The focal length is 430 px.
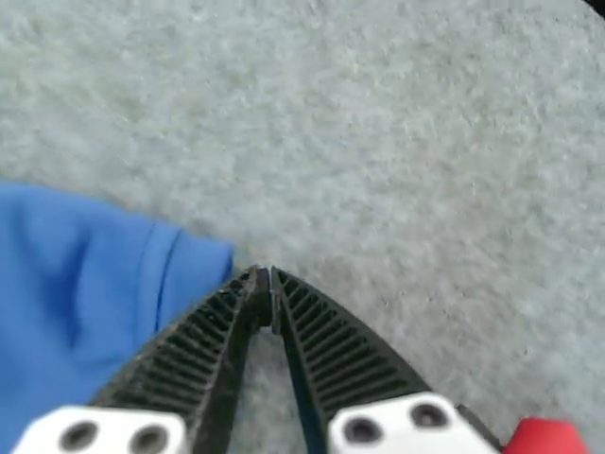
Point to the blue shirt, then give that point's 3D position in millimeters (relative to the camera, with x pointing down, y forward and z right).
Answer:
(86,285), at (17, 121, -59)

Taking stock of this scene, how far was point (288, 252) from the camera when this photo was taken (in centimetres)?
15.0

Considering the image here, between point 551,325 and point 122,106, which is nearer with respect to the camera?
point 122,106

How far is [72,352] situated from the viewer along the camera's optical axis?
119 millimetres

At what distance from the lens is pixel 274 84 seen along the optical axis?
153 mm

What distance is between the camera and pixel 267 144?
0.151 metres

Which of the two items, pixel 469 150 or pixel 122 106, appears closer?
pixel 122 106

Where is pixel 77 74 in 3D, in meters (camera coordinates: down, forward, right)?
(-0.047, 0.137, -0.070)

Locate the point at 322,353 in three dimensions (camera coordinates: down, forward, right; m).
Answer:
(0.029, 0.096, 0.006)

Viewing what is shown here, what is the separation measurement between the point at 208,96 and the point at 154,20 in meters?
0.030

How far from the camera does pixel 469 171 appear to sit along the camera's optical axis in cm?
17.1

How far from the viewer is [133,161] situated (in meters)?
0.139

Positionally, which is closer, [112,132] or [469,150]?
[112,132]

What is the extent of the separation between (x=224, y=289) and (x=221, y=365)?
0.027 metres

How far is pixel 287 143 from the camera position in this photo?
15.3 cm

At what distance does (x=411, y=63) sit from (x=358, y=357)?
0.122 m

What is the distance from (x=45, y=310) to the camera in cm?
11.8

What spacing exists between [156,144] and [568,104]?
0.171 m
